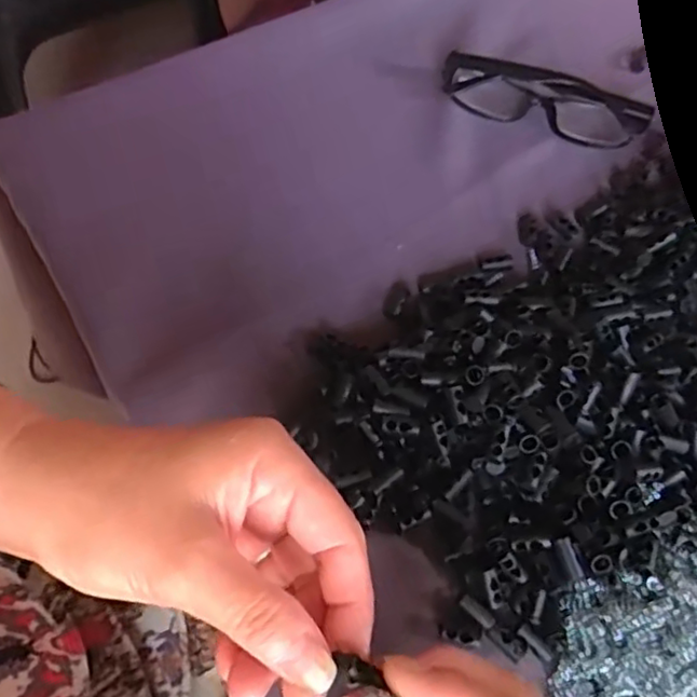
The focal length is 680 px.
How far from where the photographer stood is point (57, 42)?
2.762 ft

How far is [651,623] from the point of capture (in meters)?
0.29

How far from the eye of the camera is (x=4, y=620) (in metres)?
0.29

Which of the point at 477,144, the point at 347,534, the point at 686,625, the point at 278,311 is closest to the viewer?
the point at 347,534

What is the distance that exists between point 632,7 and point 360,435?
0.40 metres

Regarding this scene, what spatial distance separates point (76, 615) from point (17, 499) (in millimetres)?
182

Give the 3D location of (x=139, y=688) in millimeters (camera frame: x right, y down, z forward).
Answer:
(-110, 180, 358)

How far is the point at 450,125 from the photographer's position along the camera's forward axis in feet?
1.42

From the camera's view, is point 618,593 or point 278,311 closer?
point 618,593

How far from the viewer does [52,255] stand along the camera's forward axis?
398 millimetres

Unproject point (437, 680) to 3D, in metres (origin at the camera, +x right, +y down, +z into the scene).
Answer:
(0.027, 0.099, 0.202)

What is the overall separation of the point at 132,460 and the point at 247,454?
0.04 meters

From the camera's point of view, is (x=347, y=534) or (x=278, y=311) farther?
(x=278, y=311)

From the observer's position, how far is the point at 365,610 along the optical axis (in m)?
0.22

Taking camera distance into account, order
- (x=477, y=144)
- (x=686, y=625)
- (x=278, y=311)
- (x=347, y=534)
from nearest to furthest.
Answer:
1. (x=347, y=534)
2. (x=686, y=625)
3. (x=278, y=311)
4. (x=477, y=144)

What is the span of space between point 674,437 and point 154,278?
0.29m

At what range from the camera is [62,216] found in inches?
15.74

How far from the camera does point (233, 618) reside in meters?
0.20

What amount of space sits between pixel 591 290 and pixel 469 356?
0.09 m

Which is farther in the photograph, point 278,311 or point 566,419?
point 278,311

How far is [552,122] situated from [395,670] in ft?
1.19

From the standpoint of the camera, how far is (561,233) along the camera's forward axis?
40.6cm

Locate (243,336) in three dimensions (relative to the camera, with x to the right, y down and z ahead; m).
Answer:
(-0.055, -0.006, 0.352)
